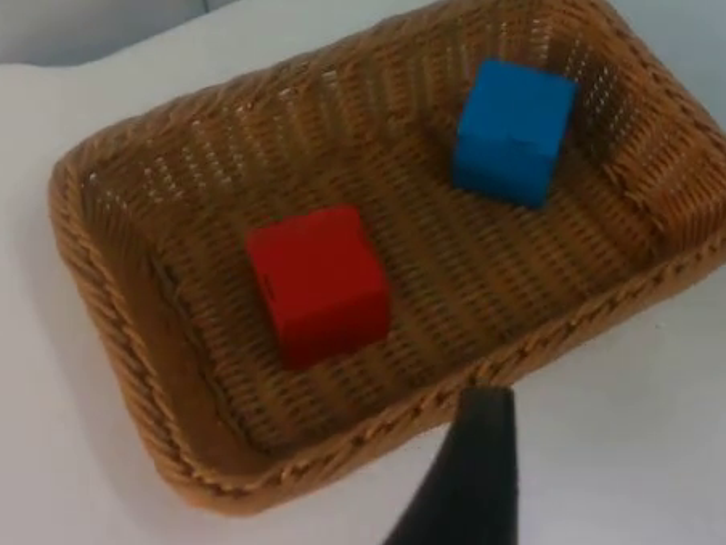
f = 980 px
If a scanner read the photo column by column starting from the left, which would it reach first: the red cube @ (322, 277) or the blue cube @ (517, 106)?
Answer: the red cube
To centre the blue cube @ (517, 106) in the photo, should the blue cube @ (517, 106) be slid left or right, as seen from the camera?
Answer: left
